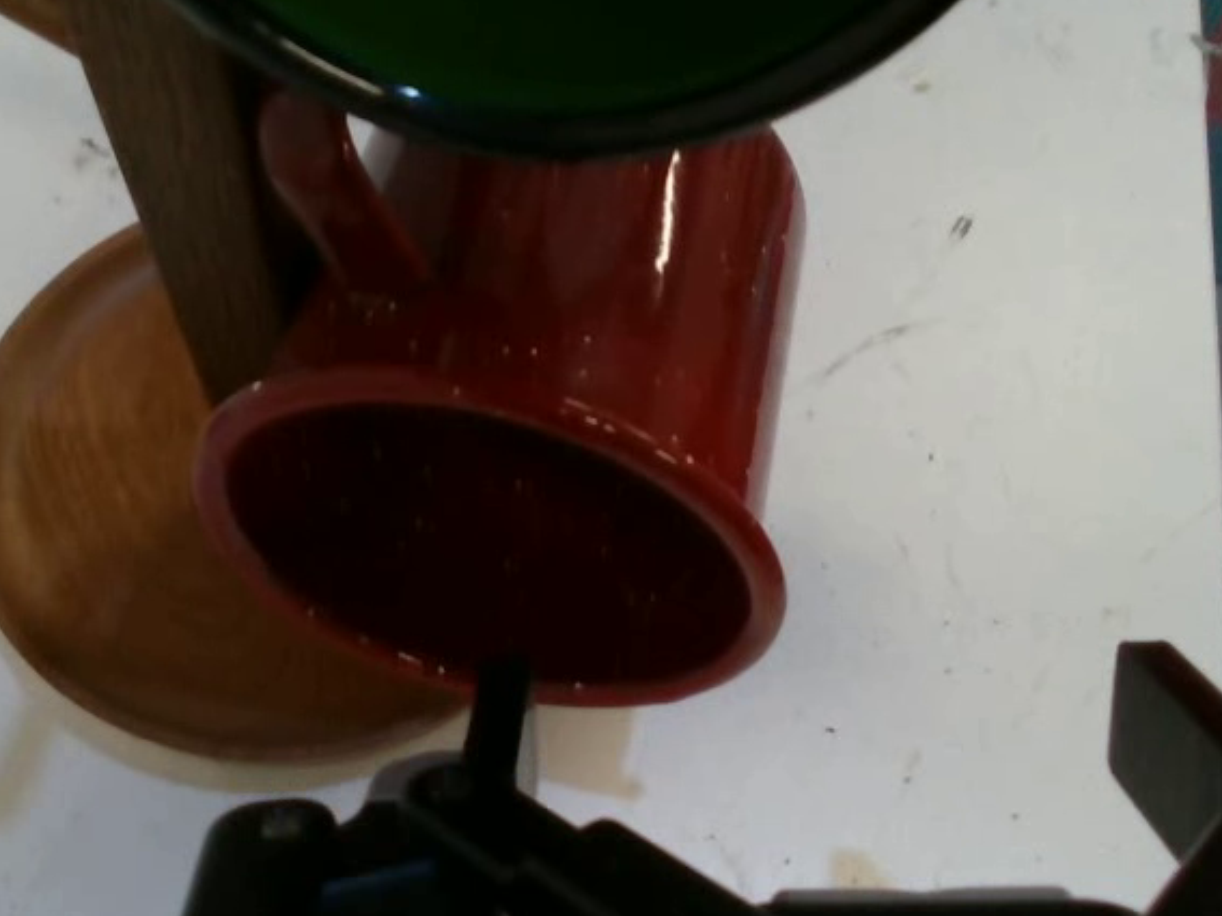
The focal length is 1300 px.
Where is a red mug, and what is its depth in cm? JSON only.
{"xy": [498, 451], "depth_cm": 27.7}
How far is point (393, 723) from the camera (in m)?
0.284
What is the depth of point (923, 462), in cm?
32.6
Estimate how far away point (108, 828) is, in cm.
28.0
